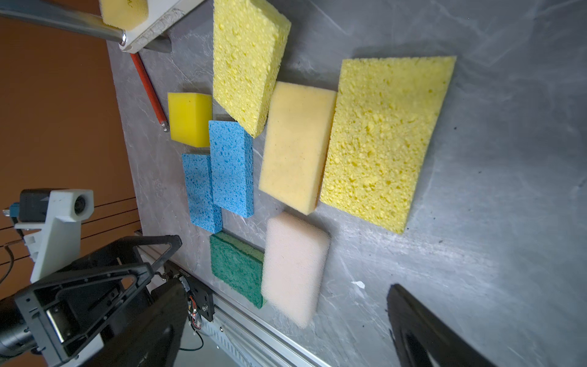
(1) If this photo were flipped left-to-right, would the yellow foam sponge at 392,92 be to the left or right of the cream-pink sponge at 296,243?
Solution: left
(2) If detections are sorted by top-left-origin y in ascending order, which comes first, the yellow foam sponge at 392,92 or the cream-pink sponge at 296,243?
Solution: the yellow foam sponge
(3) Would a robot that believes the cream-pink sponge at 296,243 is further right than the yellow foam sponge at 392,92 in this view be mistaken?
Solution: yes
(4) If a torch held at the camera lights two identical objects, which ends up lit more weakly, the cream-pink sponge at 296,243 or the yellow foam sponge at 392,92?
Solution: the cream-pink sponge
